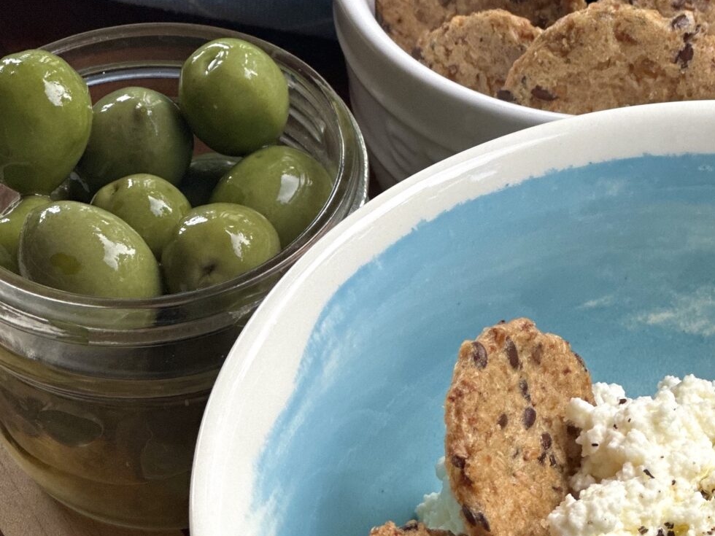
Query: What's the distance to the green olive at (x=87, y=253) from the camera position? (Unit: inches)
Result: ~13.8 inches
Query: Can you estimate how far the cracker at (x=513, y=443) is from pixel (x=6, y=362)? (Unit: inches)
Result: ~3.5 inches
Query: what is distance of the cracker at (x=513, y=443) to the camera
(Unit: inches)
Result: ~13.2 inches
Query: Please report the distance between the lens and pixel (x=617, y=147). (Unit: inches)
Result: ~13.7 inches
